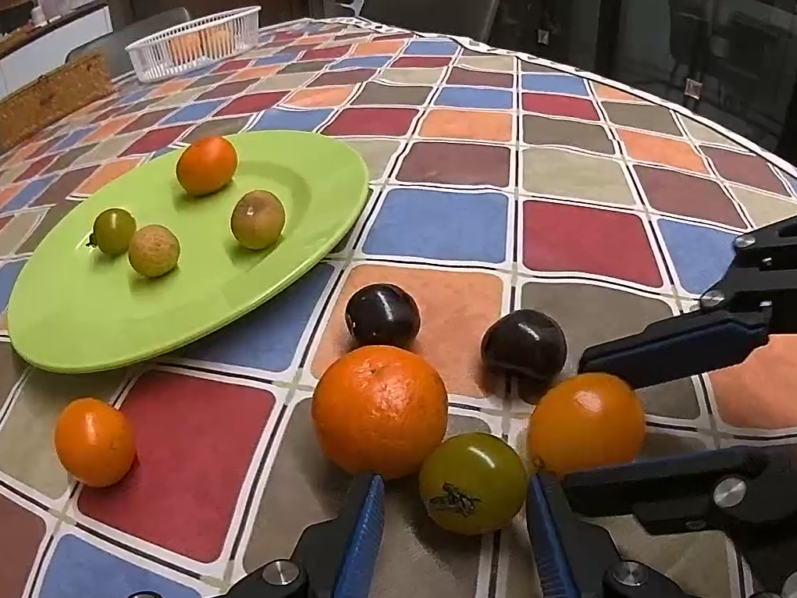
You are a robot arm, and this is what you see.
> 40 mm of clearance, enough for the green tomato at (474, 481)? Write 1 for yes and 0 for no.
1
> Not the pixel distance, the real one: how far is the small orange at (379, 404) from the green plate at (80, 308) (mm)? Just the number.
187
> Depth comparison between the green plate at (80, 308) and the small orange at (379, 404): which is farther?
green plate
